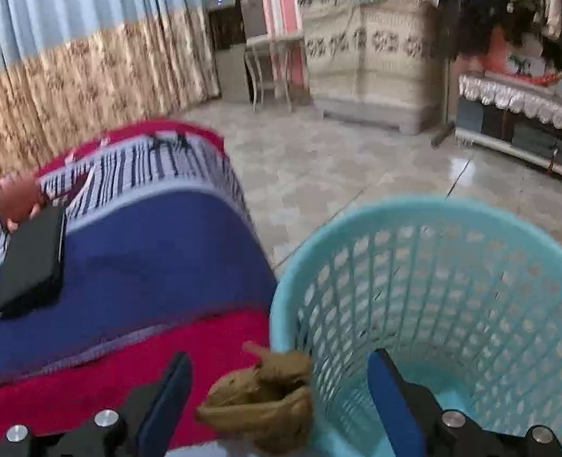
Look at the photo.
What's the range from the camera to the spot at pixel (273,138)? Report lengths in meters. about 1.854 m
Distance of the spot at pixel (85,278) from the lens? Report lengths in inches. about 9.1 in
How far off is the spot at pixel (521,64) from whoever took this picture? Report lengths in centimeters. about 136.0 cm
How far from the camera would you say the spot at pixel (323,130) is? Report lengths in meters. about 1.876 m
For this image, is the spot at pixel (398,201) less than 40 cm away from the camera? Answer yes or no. yes
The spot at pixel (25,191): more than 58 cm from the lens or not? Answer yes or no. no
